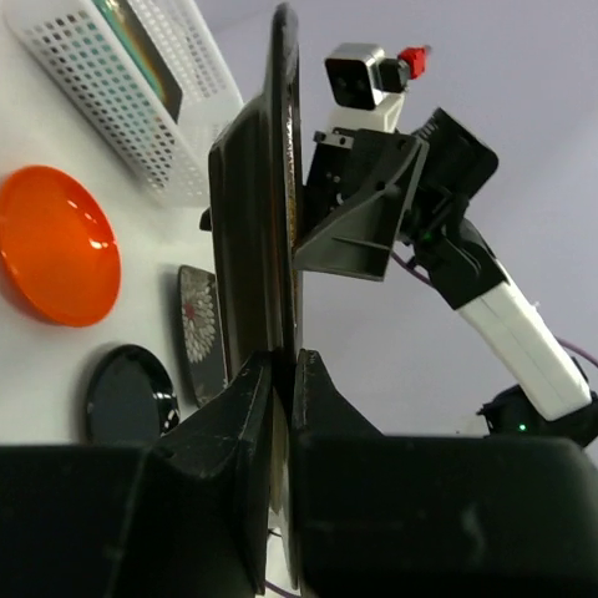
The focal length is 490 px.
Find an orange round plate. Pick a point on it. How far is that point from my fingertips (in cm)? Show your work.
Where the fingertips would meet: pixel (285, 359), depth ≈ 14.9 cm
Orange round plate: pixel (54, 236), depth ≈ 44.1 cm
Forward = object depth - fingertip depth = 44.1 - 14.9 = 29.2 cm
Right of the fingertips ≈ -22.3 cm
Down from the fingertips ≈ -8.0 cm
Straight-line distance = √(forward² + right² + down²) = √(29.2² + (-22.3)² + (-8.0)²) = 37.6 cm
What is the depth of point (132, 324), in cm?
53.5
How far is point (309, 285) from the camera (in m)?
0.95
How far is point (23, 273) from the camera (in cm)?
39.5
